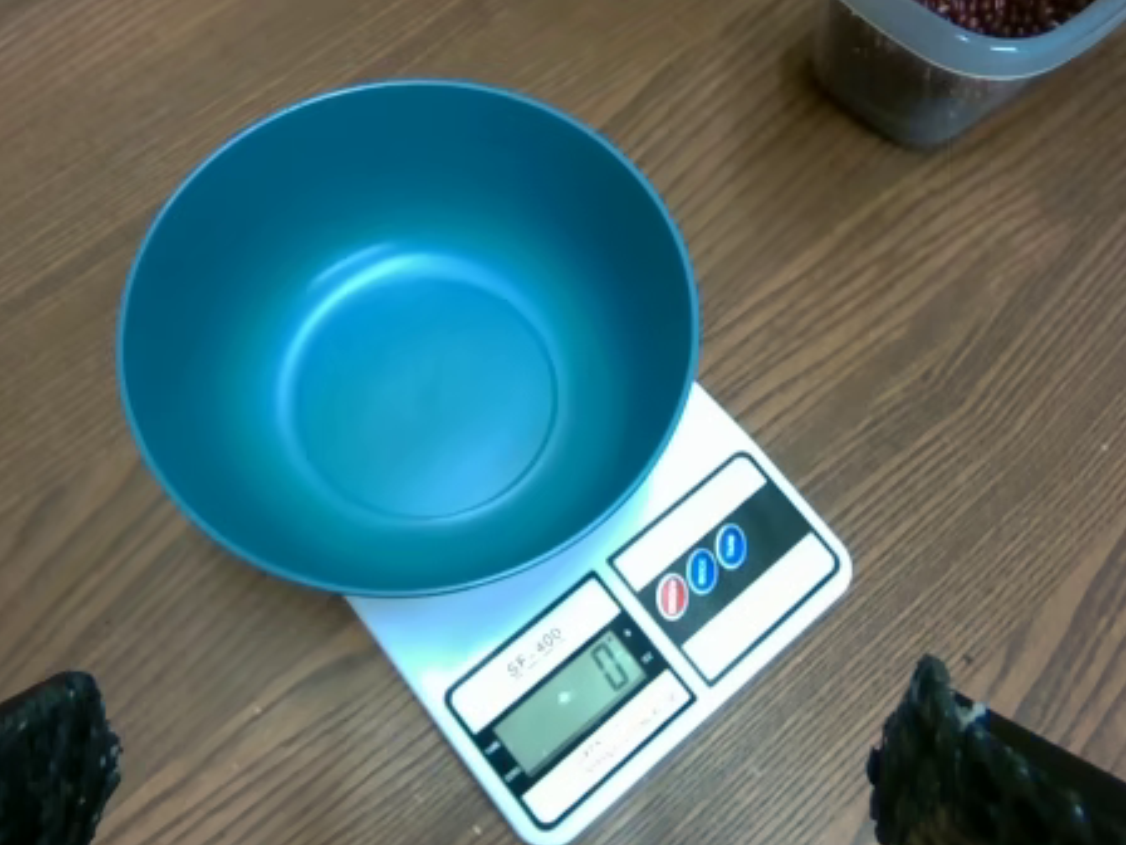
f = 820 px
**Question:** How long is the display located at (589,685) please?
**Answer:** 5.1 cm

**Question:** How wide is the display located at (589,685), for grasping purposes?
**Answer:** 2.0 cm

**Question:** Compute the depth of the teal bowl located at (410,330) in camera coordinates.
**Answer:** 30.5 cm

